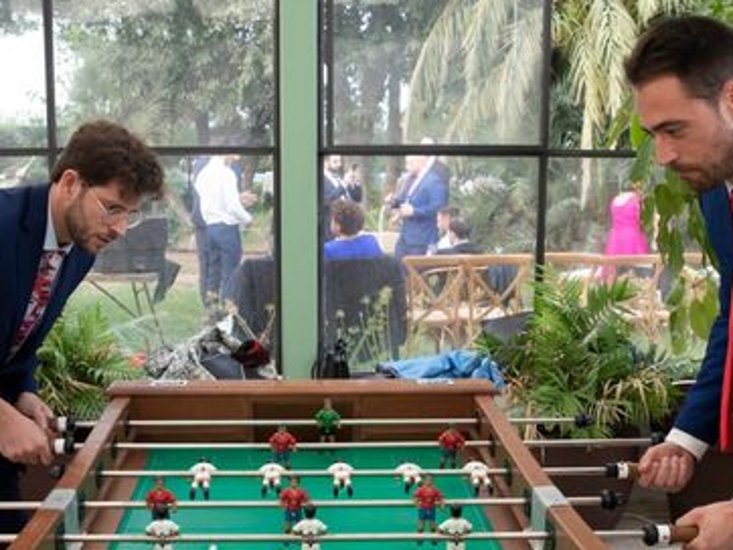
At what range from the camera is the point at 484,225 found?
197 inches

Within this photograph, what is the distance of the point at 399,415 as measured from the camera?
2.78 meters

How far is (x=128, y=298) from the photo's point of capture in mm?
4993

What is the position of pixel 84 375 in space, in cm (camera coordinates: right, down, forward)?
(-115, 41, 428)

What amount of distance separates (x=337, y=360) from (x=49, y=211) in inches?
89.8

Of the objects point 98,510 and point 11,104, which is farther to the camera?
point 11,104

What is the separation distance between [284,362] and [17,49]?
1.86 metres

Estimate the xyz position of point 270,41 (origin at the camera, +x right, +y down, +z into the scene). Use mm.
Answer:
(-438, -1055, 4879)

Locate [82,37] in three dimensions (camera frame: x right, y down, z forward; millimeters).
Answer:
(-1279, -1066, 4807)

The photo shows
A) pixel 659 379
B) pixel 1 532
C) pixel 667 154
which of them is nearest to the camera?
pixel 667 154

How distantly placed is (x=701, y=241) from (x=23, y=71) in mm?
3000

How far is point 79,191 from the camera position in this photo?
95.6 inches

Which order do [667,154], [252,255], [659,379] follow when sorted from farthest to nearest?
[252,255], [659,379], [667,154]

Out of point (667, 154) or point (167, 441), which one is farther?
point (167, 441)

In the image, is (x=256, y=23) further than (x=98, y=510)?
Yes

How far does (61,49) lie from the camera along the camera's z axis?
481cm

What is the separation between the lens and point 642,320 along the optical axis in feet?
16.4

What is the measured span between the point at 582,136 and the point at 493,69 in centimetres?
61

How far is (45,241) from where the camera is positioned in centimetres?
247

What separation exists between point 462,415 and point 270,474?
2.49 feet

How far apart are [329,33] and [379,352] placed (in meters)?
1.49

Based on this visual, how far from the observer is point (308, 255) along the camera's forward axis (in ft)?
16.0

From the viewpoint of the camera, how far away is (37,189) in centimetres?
250
